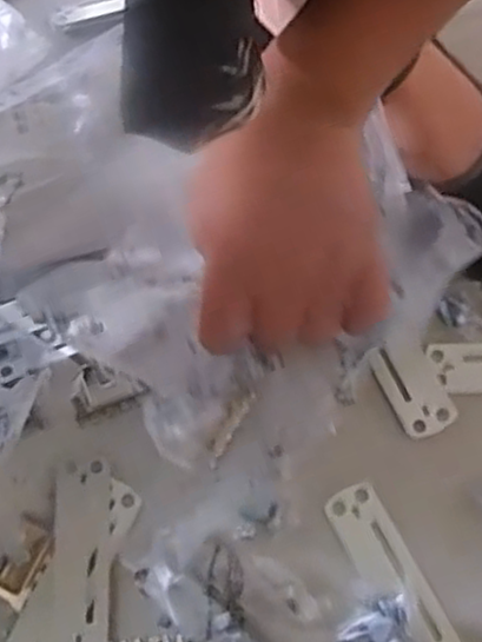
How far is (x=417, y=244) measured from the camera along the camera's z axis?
422 mm

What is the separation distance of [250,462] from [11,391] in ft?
0.392

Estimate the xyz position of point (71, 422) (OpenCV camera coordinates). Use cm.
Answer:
(-8.9, 5.2, 44.3)

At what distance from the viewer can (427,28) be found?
333 millimetres

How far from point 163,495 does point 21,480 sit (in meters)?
0.072

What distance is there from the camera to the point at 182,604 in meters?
0.392

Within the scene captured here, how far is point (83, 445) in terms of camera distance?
43.9 cm

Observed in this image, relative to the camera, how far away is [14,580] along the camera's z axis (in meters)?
0.412

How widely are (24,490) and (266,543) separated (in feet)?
0.402

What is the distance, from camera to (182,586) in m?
0.395

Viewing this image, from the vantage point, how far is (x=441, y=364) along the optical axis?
18.16 inches

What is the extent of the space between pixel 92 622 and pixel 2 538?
0.193 ft

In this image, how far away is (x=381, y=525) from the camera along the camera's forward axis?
0.427 meters

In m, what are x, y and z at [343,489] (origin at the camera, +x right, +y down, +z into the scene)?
(0.050, 0.082, 0.434)

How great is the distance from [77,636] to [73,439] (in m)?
0.092

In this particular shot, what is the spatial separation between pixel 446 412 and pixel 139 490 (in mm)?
160

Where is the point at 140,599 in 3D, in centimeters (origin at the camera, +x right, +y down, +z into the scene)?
(-4.8, 12.9, 41.1)

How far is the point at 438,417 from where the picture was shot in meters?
0.443
